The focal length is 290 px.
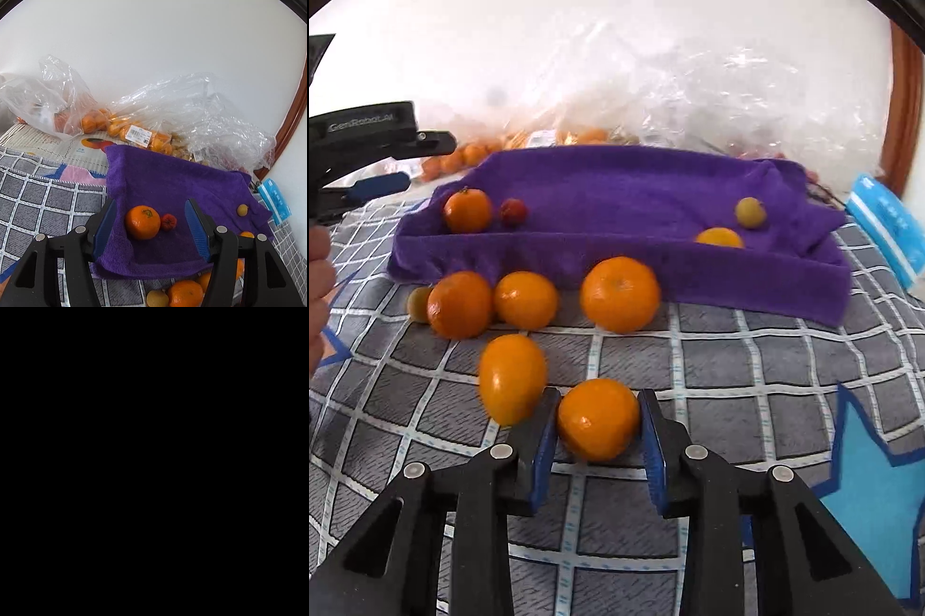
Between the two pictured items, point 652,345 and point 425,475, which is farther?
point 652,345

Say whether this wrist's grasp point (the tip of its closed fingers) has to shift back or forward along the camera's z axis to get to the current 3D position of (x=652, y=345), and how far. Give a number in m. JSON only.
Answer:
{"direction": "forward", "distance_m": 0.024}

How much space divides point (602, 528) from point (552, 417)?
1.88 inches

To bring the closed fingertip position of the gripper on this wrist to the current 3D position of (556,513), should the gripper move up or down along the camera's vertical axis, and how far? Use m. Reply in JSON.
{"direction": "down", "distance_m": 0.034}

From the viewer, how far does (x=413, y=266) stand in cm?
17.7

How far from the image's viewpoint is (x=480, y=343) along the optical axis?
0.150 metres

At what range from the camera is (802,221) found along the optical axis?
20.3cm

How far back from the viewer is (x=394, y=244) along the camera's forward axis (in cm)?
17.0

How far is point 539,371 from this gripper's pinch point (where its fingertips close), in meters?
0.032

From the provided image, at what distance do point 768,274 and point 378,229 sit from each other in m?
0.399

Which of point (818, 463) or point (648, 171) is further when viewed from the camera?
point (648, 171)

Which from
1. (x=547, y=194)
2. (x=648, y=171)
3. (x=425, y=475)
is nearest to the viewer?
(x=425, y=475)

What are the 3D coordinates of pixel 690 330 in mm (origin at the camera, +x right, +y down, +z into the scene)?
(41, 12, 162)

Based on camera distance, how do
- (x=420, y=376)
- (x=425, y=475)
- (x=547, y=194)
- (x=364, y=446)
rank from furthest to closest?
(x=547, y=194) > (x=420, y=376) > (x=364, y=446) > (x=425, y=475)

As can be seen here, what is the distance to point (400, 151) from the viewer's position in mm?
115

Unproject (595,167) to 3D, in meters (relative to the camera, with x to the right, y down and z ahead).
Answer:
(-0.022, -0.159, 0.303)

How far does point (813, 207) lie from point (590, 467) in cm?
25.3

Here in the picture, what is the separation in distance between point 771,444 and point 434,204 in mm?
291

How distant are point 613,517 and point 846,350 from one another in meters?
0.169

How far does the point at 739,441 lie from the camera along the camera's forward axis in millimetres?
112

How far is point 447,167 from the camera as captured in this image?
14.28 inches

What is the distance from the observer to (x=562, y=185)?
0.944 feet

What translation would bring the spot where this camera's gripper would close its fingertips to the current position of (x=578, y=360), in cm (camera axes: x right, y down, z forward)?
(-1.3, -1.7, 1.8)

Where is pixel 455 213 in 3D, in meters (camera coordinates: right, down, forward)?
(-0.127, -0.078, 0.199)

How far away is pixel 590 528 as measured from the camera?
0.085 meters

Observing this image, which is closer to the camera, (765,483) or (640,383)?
(765,483)

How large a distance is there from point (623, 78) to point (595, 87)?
43 millimetres
